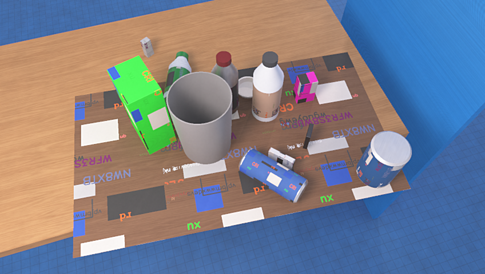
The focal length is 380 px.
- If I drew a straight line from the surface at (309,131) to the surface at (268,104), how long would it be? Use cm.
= 10
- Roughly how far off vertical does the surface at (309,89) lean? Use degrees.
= 0
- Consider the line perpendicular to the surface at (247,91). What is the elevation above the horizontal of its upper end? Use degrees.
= 90
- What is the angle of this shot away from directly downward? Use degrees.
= 30
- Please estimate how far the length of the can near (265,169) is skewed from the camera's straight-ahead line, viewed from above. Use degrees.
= 57
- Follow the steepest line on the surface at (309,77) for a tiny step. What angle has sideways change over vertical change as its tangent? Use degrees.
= 90
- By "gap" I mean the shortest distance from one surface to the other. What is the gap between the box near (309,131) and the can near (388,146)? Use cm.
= 11
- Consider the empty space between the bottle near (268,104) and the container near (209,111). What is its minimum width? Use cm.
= 7
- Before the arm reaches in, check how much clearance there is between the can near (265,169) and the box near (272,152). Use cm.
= 1
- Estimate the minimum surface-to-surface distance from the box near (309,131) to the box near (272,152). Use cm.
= 5
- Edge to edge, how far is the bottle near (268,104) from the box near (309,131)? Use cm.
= 8
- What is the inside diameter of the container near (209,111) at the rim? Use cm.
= 11
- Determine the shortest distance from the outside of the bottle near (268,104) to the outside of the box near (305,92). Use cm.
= 4
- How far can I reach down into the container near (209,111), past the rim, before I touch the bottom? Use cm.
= 17
